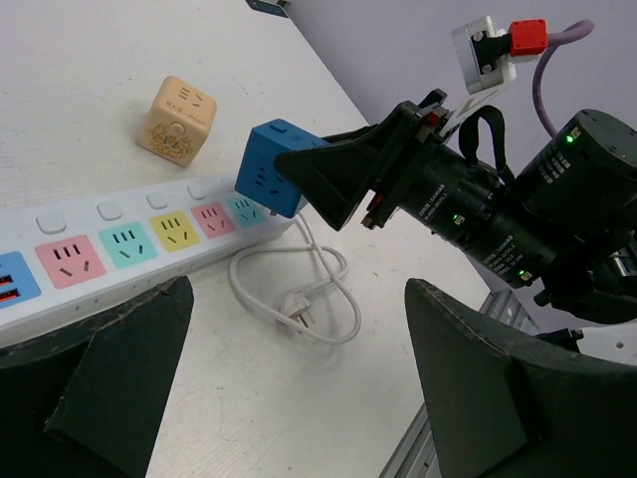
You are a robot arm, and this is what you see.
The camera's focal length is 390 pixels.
If this photo were flipped top-to-bottom, which side of the blue cube plug at (x=260, y=183) would the power strip at (x=78, y=256) be on: left or right?
left
If this photo is mirrored horizontally, which side of the power strip at (x=78, y=256) will the blue cube plug at (x=260, y=183) be on, left or right?
left
After a quarter turn clockwise of the image, which of the power strip at (x=78, y=256) or the blue cube plug at (x=260, y=183) lies closer to the right edge?
the blue cube plug
